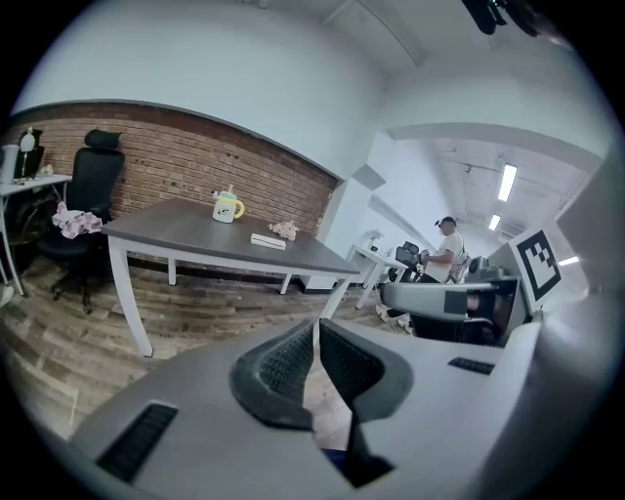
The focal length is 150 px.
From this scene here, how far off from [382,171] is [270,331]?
5.803 ft

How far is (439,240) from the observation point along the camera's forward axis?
12.225 ft

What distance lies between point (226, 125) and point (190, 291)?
1.421 metres

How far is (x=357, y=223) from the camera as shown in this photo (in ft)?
5.629

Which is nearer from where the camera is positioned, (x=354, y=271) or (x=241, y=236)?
(x=241, y=236)

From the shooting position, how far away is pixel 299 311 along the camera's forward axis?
1.421 meters

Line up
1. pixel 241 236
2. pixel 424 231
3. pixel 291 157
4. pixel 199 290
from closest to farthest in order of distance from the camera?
pixel 241 236, pixel 199 290, pixel 291 157, pixel 424 231

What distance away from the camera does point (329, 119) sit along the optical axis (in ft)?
3.727

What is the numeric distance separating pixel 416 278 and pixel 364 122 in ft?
9.663

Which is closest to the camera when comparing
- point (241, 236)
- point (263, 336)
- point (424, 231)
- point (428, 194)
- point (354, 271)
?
point (263, 336)

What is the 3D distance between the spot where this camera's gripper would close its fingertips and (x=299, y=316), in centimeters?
138.5

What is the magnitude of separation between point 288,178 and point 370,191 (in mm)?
971

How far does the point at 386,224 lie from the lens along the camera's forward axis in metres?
2.318

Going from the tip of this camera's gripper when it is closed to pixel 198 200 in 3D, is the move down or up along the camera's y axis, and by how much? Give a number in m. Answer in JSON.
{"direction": "up", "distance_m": 0.458}

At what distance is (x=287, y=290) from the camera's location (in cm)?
167.0

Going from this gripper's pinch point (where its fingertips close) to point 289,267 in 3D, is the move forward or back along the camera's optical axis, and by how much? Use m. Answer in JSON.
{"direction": "forward", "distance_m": 0.498}

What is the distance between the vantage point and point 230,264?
488 mm

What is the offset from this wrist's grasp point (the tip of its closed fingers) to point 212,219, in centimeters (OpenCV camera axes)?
(-57.2, -22.1, 61.6)

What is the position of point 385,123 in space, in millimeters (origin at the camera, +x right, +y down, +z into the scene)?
(796, -1385, 1235)

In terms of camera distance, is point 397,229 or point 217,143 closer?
point 217,143

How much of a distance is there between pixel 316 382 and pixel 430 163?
3.684 metres

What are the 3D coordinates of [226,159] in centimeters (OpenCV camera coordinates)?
(-71.7, -73.9, 100.6)

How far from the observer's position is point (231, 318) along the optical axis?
1.013m

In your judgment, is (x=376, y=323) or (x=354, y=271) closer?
(x=354, y=271)

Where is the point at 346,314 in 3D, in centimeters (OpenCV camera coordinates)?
(40.4, 80.6, 168.5)

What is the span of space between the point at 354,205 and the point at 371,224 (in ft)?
2.291

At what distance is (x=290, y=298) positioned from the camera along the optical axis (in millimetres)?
1559
